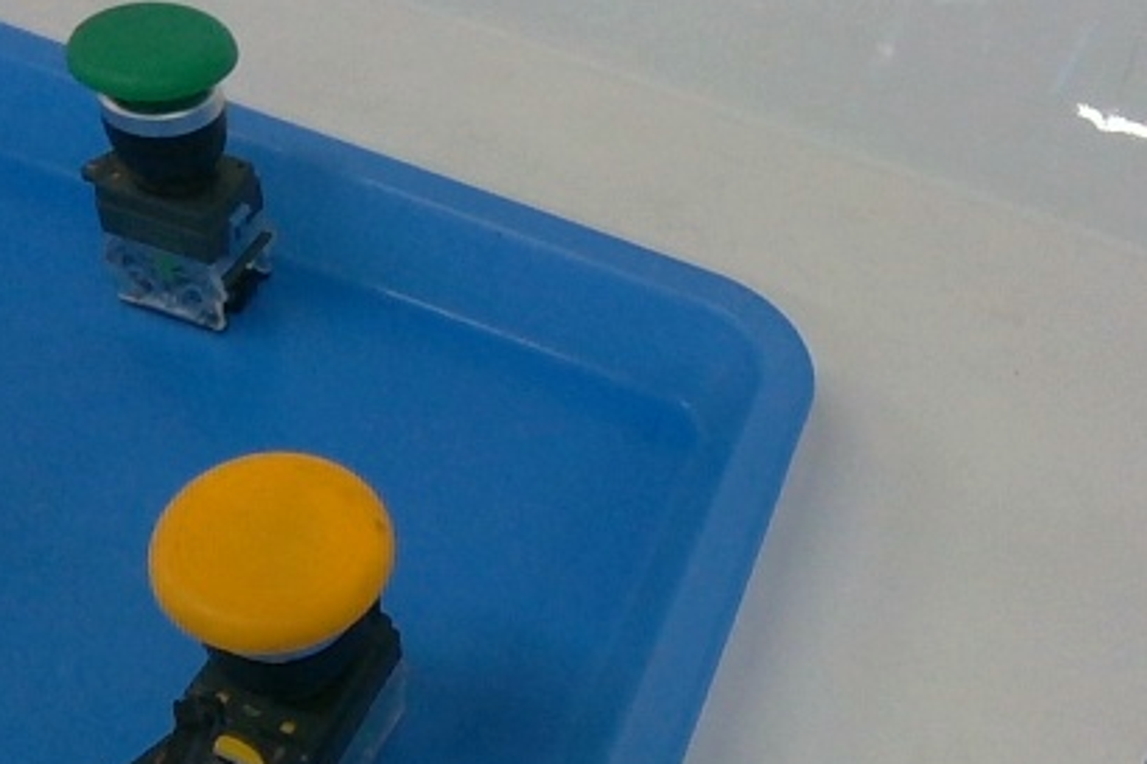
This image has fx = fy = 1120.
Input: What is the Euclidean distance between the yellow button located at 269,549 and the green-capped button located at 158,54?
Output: It's about 0.147 m.
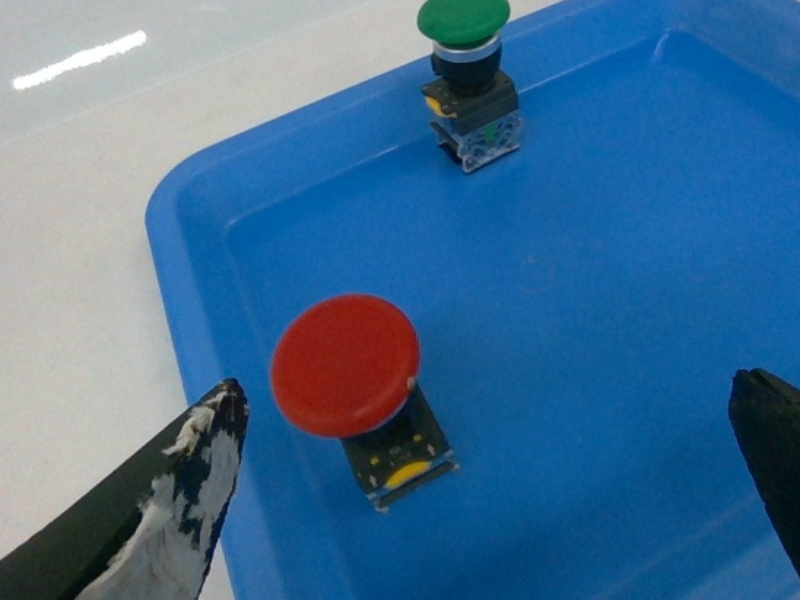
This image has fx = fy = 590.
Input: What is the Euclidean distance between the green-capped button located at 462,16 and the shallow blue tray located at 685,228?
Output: It's about 0.129 m.
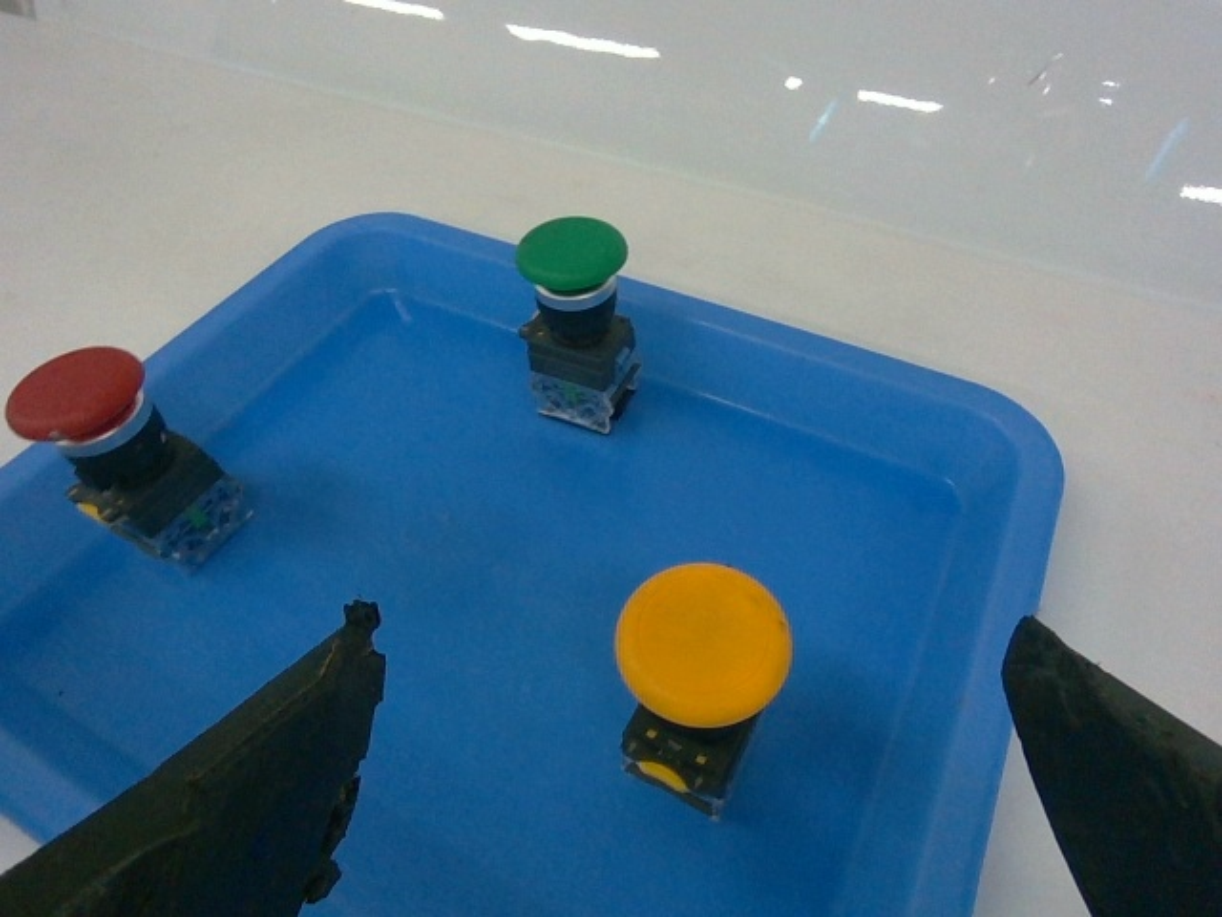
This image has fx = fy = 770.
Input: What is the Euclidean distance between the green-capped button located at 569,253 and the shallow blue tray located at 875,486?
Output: It's about 0.138 m.
